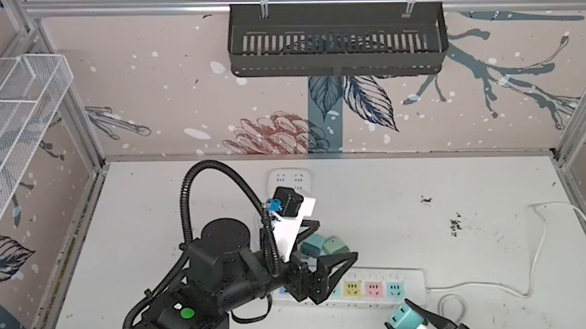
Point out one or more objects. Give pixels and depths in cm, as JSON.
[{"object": "black hanging wire basket", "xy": [266, 40], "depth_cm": 95.8}]
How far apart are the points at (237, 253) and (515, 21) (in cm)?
80.0
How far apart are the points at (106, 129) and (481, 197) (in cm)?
92.5
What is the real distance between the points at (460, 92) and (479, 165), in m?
0.198
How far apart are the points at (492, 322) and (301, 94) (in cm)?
64.3
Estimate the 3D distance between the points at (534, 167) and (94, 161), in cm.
110.2
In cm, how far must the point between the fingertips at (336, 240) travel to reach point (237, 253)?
20.5
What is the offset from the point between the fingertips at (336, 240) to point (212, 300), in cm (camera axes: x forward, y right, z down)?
-14.3, -15.4, 5.8
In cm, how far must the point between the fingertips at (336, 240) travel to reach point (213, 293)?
22.1
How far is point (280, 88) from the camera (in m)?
1.132
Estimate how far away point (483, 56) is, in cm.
107.0
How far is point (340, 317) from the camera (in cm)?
96.8
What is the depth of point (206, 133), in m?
1.227
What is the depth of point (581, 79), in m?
1.114
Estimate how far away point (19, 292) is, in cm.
98.0
